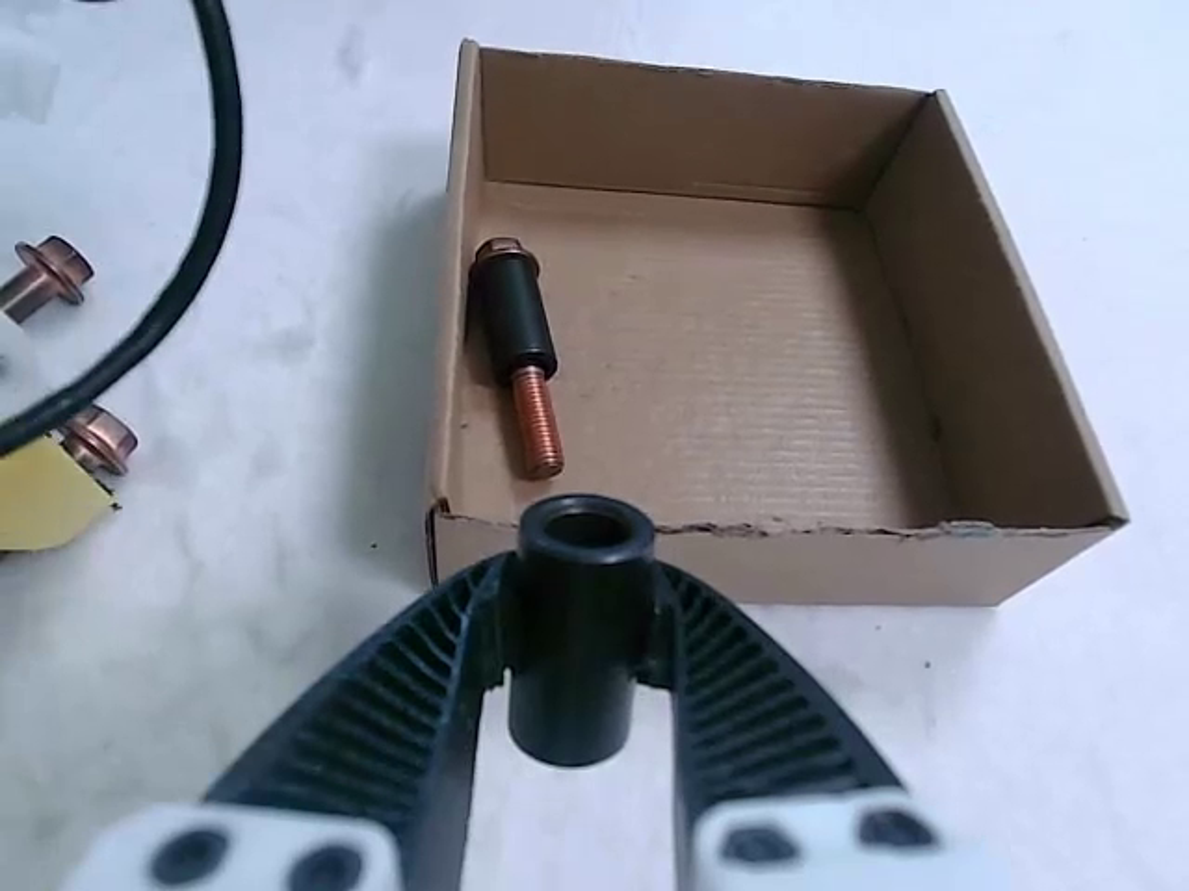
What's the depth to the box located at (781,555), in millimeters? 196 mm.
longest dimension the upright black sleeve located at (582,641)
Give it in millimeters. 44 mm.
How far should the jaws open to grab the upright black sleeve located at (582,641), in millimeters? 22 mm.
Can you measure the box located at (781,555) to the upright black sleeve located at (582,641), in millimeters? 83 mm.
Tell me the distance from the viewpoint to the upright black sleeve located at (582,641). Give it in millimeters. 125 mm.
